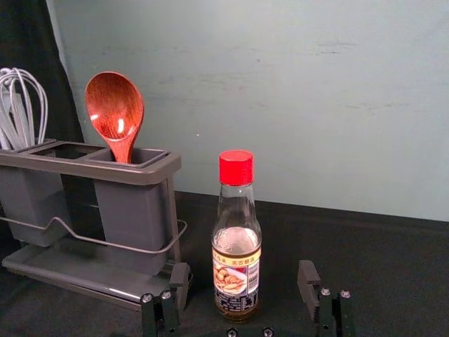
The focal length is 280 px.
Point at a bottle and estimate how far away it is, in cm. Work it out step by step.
Position in the image: (236, 270)
Opposite edges: (212, 235), (261, 235)
Span in pixels = 261 - 212 = 49 px
Physical span ≈ 4.4 cm
Depth = focal length × physical span / span in pixels = 280 × 4.4 / 49 = 25.1 cm
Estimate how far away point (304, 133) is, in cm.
75.0
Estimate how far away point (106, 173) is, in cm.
23.6
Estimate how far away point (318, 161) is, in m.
0.767
